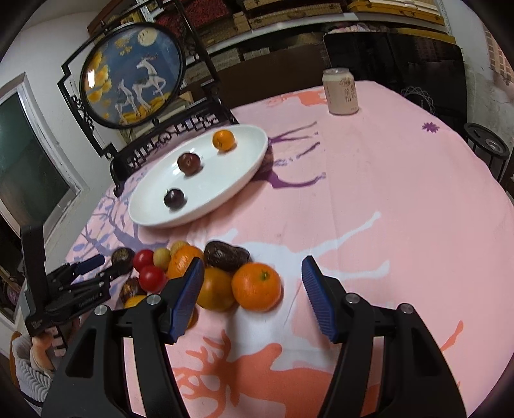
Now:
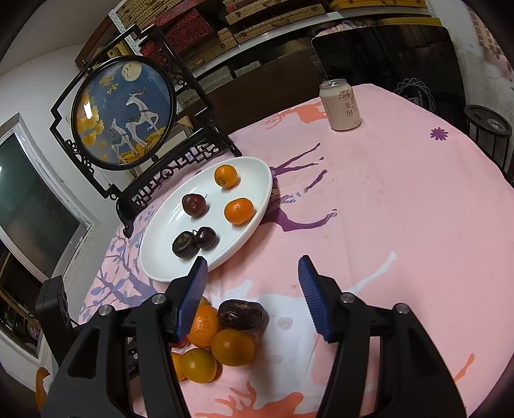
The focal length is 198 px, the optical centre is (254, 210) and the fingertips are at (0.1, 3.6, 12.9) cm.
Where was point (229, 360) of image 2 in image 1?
[208, 303]
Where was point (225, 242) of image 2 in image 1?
[214, 195]
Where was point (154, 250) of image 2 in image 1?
[144, 202]
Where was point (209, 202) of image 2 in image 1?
[204, 163]
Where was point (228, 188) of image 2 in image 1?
[224, 151]
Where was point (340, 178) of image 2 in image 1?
[331, 149]
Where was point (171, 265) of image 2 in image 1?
[160, 213]
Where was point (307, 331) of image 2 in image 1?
[290, 279]
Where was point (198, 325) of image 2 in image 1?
[181, 266]
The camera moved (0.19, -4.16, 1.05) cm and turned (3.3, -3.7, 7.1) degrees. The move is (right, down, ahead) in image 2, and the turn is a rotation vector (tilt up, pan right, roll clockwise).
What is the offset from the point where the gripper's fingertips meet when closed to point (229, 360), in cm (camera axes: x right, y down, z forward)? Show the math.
Same point in image 1: (208, 303)
Lens distortion: too large to triangulate
Depth by eye ≈ 12.5 cm
Right of the camera ≈ -2.0 cm
Down from the camera ≈ 12.2 cm
From the fingertips = (right, down, depth) − fingertips = (-2.0, 12.2, 12.5) − (0.1, 3.6, 12.9) = (-2.1, 8.6, -0.4) cm
Between the fingers? no
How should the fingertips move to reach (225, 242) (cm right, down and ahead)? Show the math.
Same point in image 1: (214, 195)
Lens distortion: small
With the camera's turn undone = (214, 195) rotated by (-3.3, 3.7, -7.1) degrees = (226, 211)
Disparity in y = 211 − 242 = -31 px
Pixels from centre = 211 − 210 = 1 px
Depth = (focal length × move down − pixels from centre × move ahead) ÷ disparity = (198 × (-4.16) − 1 × 1.05) ÷ (-31) = (-823.68 − 1.05) ÷ (-31) = -824.73 ÷ (-31) = 26.6 cm
Right of the camera = (x − centre x) × depth ÷ focal length = (225 − 254) × 26.6 ÷ 198 = -3.9 cm
Down from the camera = (y − centre y) × depth ÷ focal length = (242 − 210) × 26.6 ÷ 198 = 4.3 cm
From the fingertips = (right, down, depth) − fingertips = (-3.9, 4.3, 26.6) − (0.1, 3.6, 12.9) = (-4.0, 0.7, 13.7) cm
Between the fingers? no
